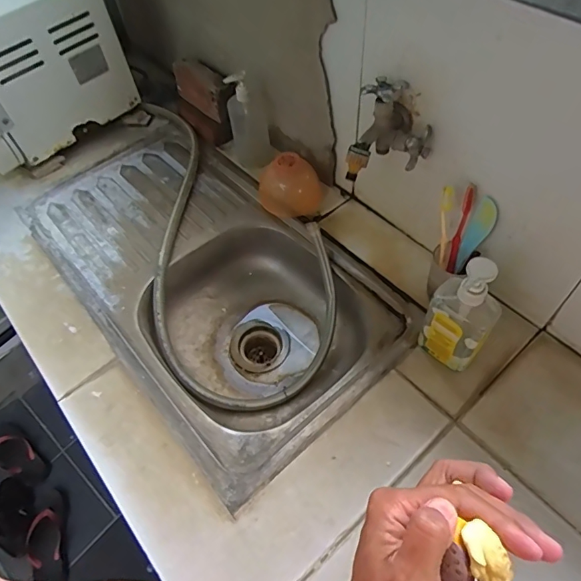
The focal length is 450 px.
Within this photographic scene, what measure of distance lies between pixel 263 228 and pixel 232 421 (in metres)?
0.356

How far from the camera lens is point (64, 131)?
3.026ft

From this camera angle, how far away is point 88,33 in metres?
0.852

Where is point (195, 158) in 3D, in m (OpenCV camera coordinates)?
(-0.196, -0.271, 0.931)

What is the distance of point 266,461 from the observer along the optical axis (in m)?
0.597

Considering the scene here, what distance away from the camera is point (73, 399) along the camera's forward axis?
0.663 meters

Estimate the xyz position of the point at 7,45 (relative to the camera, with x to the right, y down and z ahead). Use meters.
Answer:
(-0.479, -0.414, 0.765)

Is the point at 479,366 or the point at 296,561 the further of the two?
the point at 479,366

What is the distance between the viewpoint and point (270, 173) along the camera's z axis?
2.728ft

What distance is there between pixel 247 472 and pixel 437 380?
29.1 centimetres

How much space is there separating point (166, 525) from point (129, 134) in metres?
0.806

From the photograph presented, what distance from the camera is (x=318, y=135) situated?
832 mm

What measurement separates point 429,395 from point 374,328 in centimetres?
13.5

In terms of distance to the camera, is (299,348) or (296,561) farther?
(299,348)

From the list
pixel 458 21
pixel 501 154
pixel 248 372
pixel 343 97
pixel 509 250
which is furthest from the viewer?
pixel 248 372

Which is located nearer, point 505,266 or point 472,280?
point 472,280

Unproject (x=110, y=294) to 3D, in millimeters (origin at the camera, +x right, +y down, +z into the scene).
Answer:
(-306, 6, 769)

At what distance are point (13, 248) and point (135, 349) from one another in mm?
348

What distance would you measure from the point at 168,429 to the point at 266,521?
182mm

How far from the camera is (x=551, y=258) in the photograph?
0.608 m

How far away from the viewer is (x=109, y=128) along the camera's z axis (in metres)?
0.994

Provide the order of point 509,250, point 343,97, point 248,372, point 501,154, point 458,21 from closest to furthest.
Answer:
point 458,21 < point 501,154 < point 509,250 < point 343,97 < point 248,372

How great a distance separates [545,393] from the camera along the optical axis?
628mm
